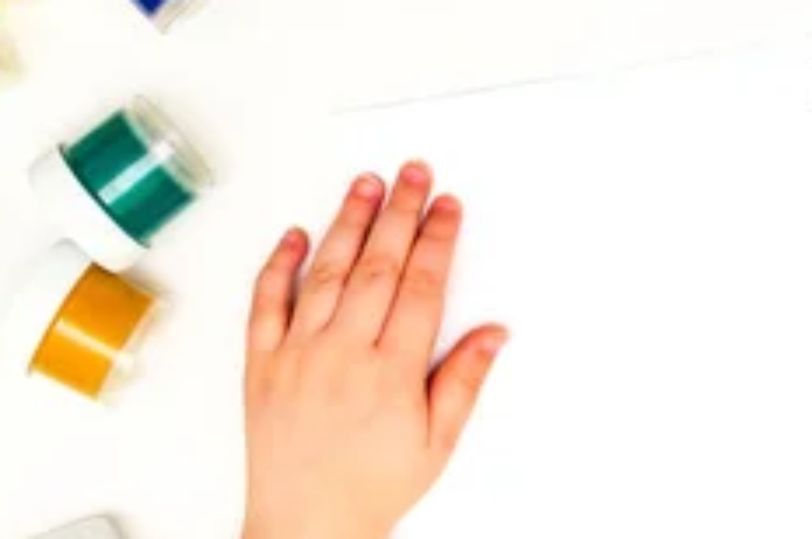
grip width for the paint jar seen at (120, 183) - 4.5 cm
